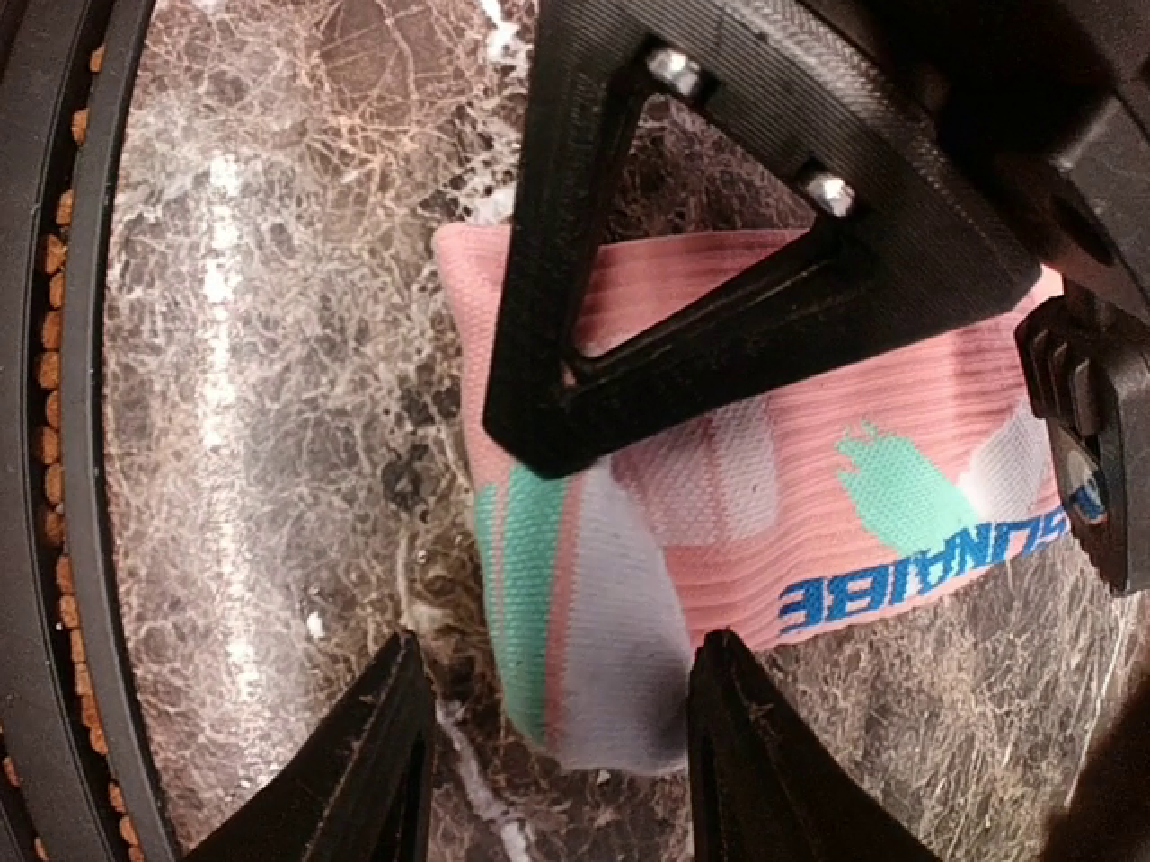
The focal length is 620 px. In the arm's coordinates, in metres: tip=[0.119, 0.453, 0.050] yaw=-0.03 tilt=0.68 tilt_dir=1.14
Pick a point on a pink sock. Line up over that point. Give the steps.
Pink sock: pixel (832, 501)
Spot straight below the gripper: (532, 616)
Error right in the picture ~ 0.063 m
Error up in the picture ~ 0.017 m
Picture right, in the arm's axes = (cos(yaw), sin(yaw)) = (cos(-0.03), sin(-0.03)) = (1.000, -0.030)
Picture up, in the arm's axes = (-sin(yaw), cos(yaw)) = (0.030, 1.000)
Move = error right * picture right + error up * picture up = 0.063 * (1.000, -0.030) + 0.017 * (0.030, 1.000) = (0.064, 0.015) m
Goal = tip + move = (0.119, 0.453) + (0.064, 0.015) = (0.183, 0.468) m
Distance to move = sqrt(0.064**2 + 0.015**2) = 0.066 m
Lined up before moving (within 0.02 m)? 0.066 >= 0.02, so no
